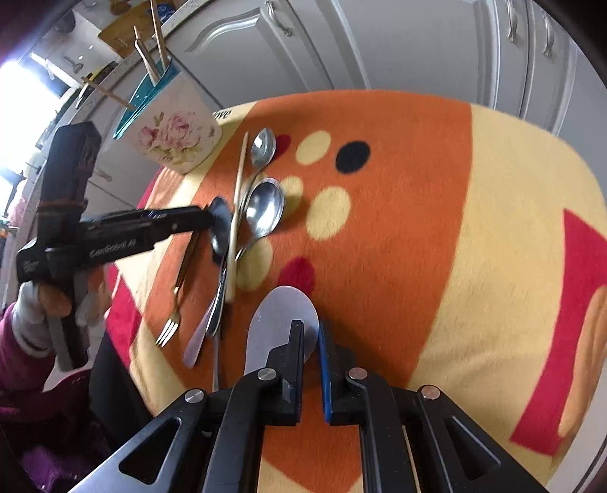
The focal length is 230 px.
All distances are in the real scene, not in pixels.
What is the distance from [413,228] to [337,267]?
5.3 centimetres

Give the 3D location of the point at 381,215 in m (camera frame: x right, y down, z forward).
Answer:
(0.048, -0.034, 0.141)

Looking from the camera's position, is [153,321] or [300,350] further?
[153,321]

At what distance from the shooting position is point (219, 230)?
18.1cm

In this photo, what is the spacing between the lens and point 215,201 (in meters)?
0.18

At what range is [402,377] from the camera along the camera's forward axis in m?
0.11

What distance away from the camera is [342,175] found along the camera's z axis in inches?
6.36

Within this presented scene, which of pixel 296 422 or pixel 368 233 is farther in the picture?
pixel 368 233

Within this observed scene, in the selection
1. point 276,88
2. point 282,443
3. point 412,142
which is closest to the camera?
point 282,443

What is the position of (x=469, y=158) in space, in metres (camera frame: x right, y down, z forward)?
(0.118, -0.080, 0.124)

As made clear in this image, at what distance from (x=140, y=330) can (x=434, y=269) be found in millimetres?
283

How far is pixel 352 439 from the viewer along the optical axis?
106mm

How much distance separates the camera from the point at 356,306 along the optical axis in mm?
130

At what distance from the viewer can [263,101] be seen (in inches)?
9.89

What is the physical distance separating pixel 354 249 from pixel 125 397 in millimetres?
328

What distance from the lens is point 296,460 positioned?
0.11 meters

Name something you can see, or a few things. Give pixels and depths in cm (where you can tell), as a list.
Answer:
- pale lilac spoon [281,326]: 13.5 cm
- fork [171,322]: 18.9 cm
- purple sleeve [20,369]

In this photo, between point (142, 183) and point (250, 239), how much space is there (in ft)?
2.09
